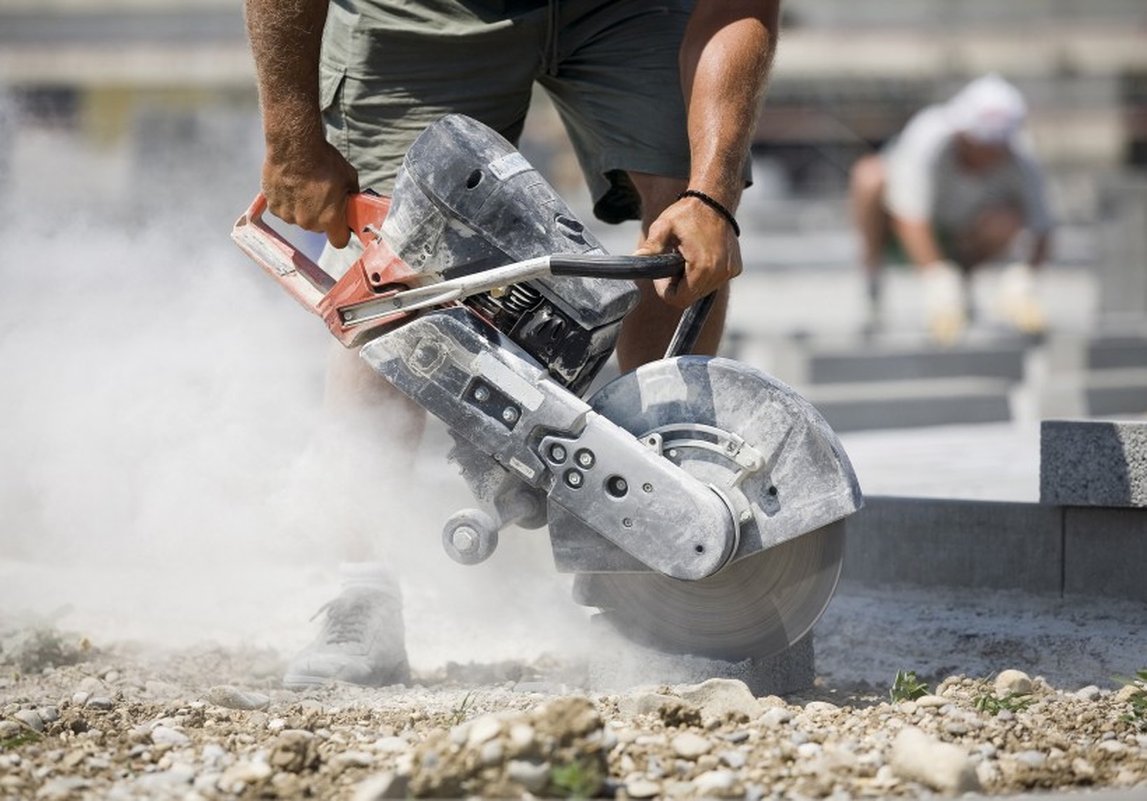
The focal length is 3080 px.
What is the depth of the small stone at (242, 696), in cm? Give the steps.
Edge pixels: (208, 692), (268, 706)
Real size ≈ 11.7 cm
Apparent size = √((268 − 208)² + (706 − 692)²) = 62 px
Depth = focal length × real size / apparent size = 3080 × 11.7 / 62 = 581.2 cm
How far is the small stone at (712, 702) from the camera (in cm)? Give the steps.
Edge pixels: (674, 690), (762, 710)
Real size ≈ 16.2 cm
Apparent size = √((762 − 674)² + (710 − 690)²) = 90 px
Depth = focal length × real size / apparent size = 3080 × 16.2 / 90 = 554.4 cm
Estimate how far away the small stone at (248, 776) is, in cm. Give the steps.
Edge pixels: (218, 787), (268, 764)
Real size ≈ 8.1 cm
Apparent size = √((268 − 218)² + (787 − 764)²) = 55 px
Depth = focal length × real size / apparent size = 3080 × 8.1 / 55 = 453.6 cm
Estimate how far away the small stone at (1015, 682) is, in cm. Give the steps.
Edge pixels: (993, 683), (1032, 683)
Real size ≈ 7.5 cm
Apparent size = 1032 − 993 = 39 px
Depth = focal length × real size / apparent size = 3080 × 7.5 / 39 = 592.3 cm
